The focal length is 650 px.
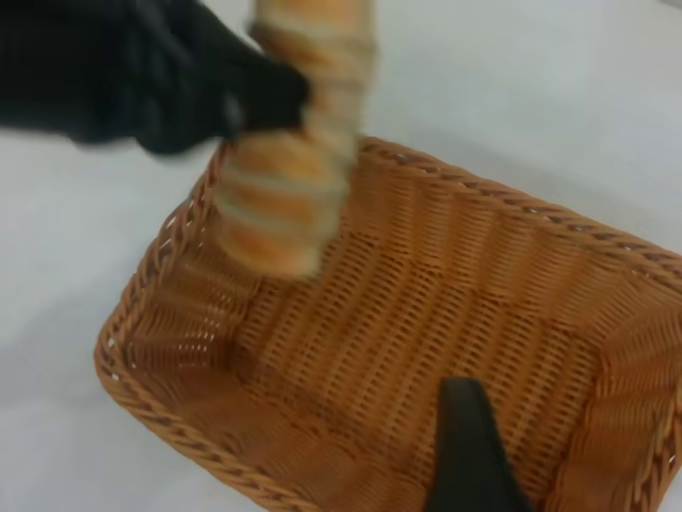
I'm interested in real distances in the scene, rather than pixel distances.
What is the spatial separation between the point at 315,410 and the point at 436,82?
9.86 inches

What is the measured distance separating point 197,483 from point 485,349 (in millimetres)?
203

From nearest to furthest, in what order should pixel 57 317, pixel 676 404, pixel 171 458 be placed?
pixel 676 404 → pixel 171 458 → pixel 57 317

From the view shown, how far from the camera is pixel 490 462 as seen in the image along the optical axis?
0.310 feet

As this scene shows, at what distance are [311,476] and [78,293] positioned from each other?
23.9cm

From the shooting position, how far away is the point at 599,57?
459mm

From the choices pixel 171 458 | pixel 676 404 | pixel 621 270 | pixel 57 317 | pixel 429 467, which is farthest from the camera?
pixel 57 317

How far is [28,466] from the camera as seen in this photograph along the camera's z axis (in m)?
0.447

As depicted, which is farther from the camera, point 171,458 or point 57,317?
point 57,317

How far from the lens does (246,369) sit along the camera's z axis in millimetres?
426

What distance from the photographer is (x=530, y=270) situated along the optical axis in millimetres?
379

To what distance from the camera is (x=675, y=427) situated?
0.978ft

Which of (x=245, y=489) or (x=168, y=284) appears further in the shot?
(x=168, y=284)

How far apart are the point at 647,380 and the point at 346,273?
0.189 metres

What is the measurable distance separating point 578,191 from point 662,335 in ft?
0.413

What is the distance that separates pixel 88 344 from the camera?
46.7 centimetres

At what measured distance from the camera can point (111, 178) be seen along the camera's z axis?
0.506 meters

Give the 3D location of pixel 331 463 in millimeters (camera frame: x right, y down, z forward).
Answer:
(-2, 116, 371)

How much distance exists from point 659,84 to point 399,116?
0.579ft

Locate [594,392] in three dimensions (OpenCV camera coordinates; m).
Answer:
(0.151, 0.077, 0.382)

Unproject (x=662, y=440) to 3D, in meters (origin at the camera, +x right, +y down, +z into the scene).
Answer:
(0.149, 0.082, 0.299)

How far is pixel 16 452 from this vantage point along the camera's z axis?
0.452 meters

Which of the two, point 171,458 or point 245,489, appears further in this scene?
point 171,458
